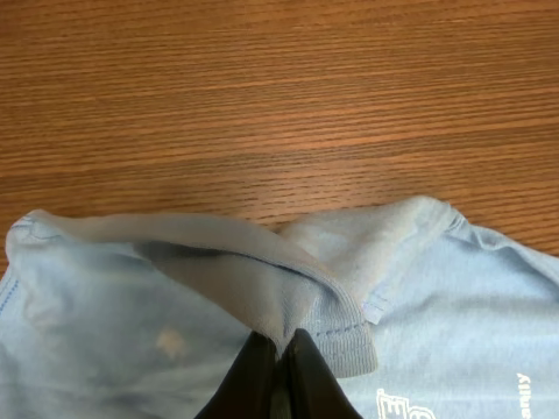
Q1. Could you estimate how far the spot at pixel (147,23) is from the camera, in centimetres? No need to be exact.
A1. 23 cm

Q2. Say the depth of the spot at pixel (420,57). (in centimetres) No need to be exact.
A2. 25 cm

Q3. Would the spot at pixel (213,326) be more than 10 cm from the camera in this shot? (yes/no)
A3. yes

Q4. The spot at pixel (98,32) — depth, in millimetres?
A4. 225 mm

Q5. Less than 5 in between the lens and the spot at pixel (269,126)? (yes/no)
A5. no

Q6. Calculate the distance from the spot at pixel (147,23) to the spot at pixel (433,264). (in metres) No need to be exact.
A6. 0.22 m

